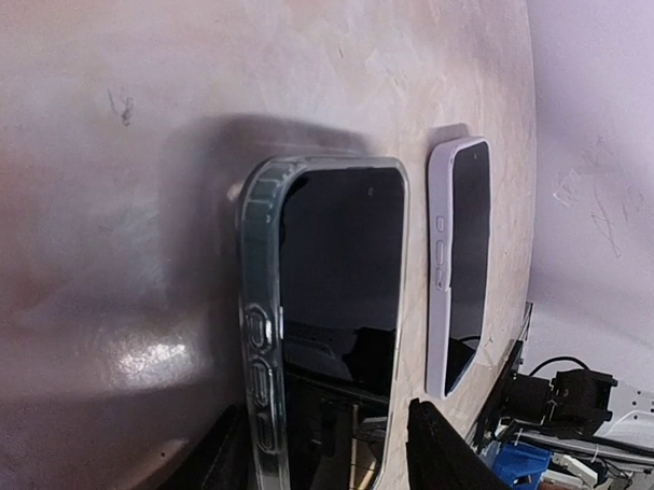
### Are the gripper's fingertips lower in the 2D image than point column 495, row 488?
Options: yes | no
no

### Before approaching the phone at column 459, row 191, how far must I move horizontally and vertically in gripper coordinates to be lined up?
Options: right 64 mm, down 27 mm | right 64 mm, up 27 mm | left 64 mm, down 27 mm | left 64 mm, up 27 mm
right 64 mm, up 27 mm

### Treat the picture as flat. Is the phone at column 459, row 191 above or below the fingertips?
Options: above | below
above

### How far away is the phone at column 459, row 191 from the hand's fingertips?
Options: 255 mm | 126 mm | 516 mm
126 mm

